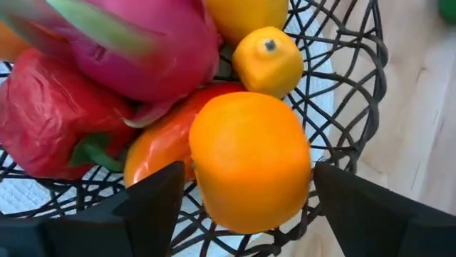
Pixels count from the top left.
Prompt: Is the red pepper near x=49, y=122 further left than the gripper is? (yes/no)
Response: yes

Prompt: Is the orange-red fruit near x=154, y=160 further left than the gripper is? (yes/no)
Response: yes

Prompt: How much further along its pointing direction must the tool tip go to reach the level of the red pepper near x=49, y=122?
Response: roughly 2.8 centimeters

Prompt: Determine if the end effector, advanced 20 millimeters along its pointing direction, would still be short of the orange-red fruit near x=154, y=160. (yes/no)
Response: yes

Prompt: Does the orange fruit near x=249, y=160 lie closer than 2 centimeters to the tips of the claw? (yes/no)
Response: yes

